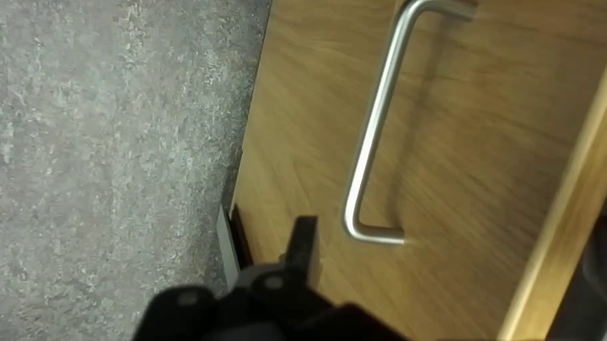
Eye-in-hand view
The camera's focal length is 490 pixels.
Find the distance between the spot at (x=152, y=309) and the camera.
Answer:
0.109 metres
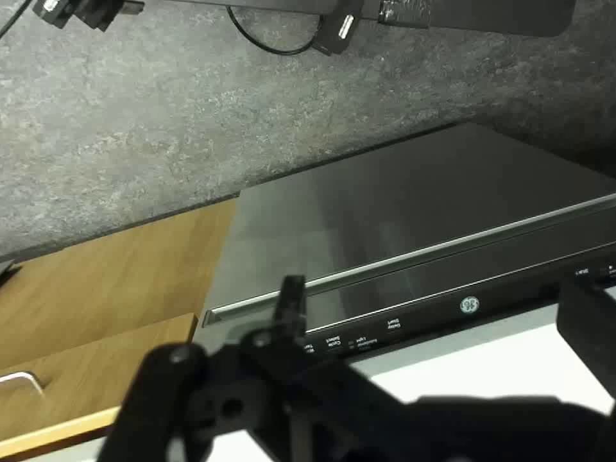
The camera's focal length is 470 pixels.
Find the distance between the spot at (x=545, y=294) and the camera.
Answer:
0.488 metres
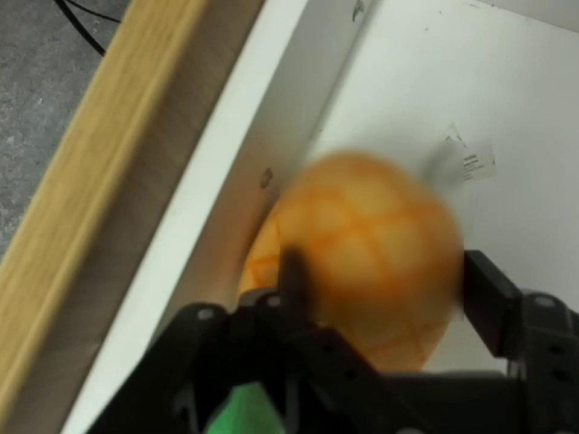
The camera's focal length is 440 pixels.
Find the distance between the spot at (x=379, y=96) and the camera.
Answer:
0.223 metres
